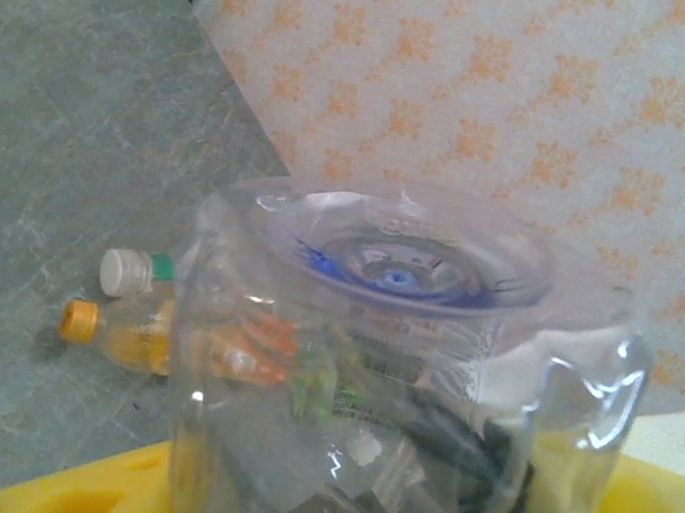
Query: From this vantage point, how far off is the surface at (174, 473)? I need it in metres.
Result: 0.074 metres.
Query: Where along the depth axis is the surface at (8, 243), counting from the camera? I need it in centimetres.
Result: 38.3 centimetres or so.
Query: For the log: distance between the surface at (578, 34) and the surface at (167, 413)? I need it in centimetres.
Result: My estimate is 55.2 centimetres.
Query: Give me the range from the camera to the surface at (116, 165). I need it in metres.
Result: Roughly 0.486 metres from the viewpoint.
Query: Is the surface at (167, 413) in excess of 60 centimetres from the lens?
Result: Nope.
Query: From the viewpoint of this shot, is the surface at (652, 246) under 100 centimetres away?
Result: Yep.
